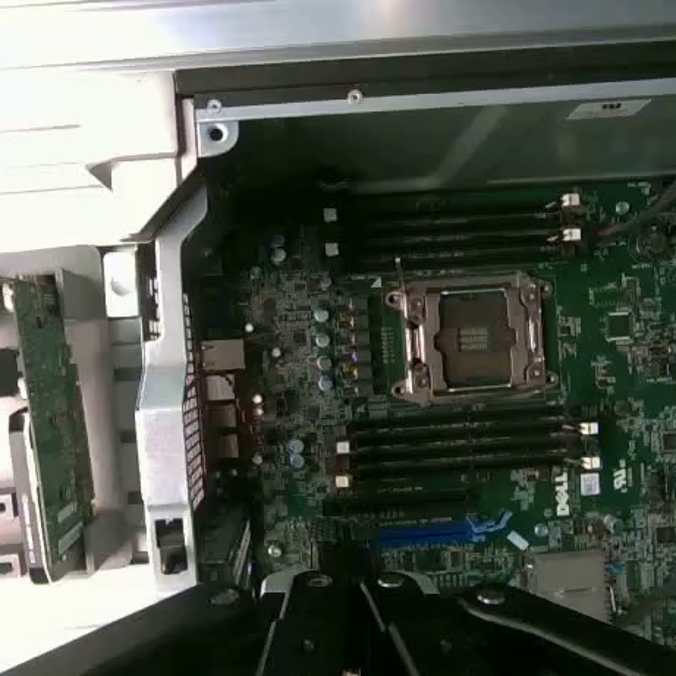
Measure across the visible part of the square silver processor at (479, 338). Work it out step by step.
Actual span ≈ 8.3 cm
Endpoints: (405, 343), (541, 334)
Span in pixels = √((541 − 405)² + (343 − 334)²) = 136 px
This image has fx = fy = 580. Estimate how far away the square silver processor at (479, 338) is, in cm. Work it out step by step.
Depth = focal length × actual span / span in pixels = 580 × 8.3 / 136 = 35.4 cm
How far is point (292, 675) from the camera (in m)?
0.076
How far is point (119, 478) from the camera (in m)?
0.368
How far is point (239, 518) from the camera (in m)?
0.317
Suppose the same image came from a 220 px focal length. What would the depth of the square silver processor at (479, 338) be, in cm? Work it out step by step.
Depth = focal length × actual span / span in pixels = 220 × 8.3 / 136 = 13.4 cm
